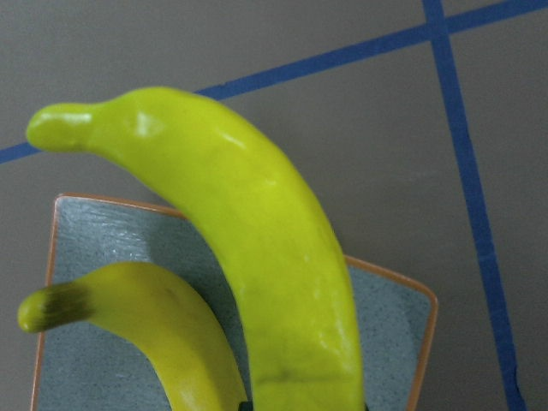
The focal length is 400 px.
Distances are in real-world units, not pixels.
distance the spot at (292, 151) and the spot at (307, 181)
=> 22 millimetres
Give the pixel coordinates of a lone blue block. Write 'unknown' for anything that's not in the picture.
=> unknown
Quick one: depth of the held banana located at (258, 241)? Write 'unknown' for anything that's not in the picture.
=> 116 millimetres
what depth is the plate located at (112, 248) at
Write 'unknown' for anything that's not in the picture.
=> 228 millimetres
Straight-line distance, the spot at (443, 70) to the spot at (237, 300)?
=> 189 millimetres
